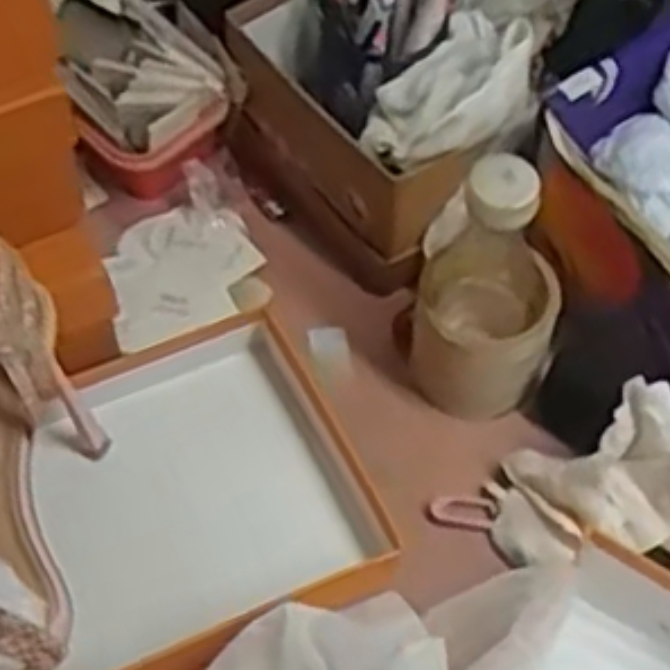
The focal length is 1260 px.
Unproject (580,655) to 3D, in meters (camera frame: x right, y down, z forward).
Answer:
(0.139, 0.181, 0.691)

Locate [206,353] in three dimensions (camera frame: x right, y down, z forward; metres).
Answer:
(-0.073, 0.011, 0.733)

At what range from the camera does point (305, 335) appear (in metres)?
0.87

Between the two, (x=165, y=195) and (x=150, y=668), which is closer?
(x=150, y=668)

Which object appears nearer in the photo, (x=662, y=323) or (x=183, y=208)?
(x=662, y=323)

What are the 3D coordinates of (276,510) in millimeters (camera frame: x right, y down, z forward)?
(-36, 108, 770)

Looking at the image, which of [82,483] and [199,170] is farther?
[199,170]

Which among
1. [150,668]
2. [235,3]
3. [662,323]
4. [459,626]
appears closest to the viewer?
[150,668]

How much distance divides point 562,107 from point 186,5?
0.29m

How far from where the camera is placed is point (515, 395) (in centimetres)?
81.0

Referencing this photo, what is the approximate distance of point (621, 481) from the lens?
73.7 cm

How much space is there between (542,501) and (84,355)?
11.21 inches

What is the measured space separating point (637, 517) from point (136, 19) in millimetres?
481

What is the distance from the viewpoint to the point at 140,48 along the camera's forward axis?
2.940ft

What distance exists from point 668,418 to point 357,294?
246 mm

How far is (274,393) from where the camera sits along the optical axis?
0.76 meters

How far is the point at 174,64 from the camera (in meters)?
0.89

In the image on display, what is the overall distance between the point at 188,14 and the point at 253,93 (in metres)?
0.07

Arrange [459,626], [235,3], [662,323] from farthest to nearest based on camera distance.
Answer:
[235,3] > [662,323] > [459,626]

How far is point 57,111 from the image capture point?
62.0 cm

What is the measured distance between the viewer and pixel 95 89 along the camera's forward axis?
2.875 feet

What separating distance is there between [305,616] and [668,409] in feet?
0.88

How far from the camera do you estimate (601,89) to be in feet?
2.63
